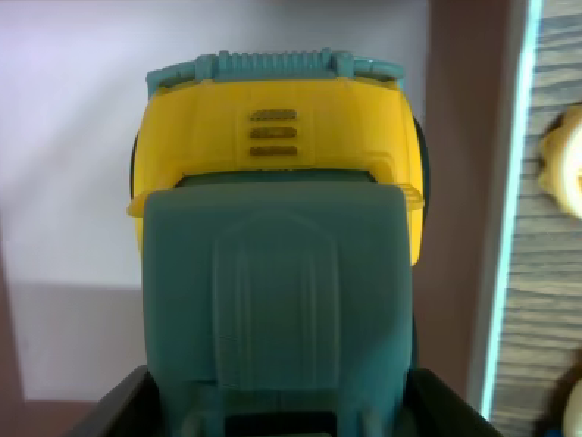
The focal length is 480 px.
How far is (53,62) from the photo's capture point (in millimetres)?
199

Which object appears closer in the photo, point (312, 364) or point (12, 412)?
point (312, 364)

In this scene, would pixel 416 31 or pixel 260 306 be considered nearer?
pixel 260 306

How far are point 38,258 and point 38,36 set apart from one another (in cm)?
9.9

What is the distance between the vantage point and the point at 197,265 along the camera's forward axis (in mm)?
69

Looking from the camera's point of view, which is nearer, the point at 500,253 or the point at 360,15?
the point at 500,253

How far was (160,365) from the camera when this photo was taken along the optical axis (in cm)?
7.1

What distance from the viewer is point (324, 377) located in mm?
70

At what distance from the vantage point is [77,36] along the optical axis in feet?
0.645

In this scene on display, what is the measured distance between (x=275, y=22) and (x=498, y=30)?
0.098 meters

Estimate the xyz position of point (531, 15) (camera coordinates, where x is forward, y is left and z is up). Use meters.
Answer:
(0.112, -0.056, 0.047)

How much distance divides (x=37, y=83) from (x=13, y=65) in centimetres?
1.2

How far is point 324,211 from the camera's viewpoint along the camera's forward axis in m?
0.069

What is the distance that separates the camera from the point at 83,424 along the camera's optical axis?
69mm

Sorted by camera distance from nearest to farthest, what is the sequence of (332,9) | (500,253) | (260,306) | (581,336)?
(260,306)
(500,253)
(332,9)
(581,336)

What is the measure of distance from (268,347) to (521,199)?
0.579 ft

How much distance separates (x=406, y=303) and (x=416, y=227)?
0.064 feet

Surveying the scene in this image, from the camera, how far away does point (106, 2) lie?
0.633 feet

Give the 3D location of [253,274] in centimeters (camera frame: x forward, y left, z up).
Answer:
(6.8, 0.5, -0.8)

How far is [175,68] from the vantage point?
98 millimetres

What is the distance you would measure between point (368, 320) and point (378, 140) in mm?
33

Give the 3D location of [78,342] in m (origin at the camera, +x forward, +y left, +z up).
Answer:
(0.230, 0.104, -0.060)

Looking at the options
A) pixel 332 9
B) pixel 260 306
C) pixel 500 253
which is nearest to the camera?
pixel 260 306
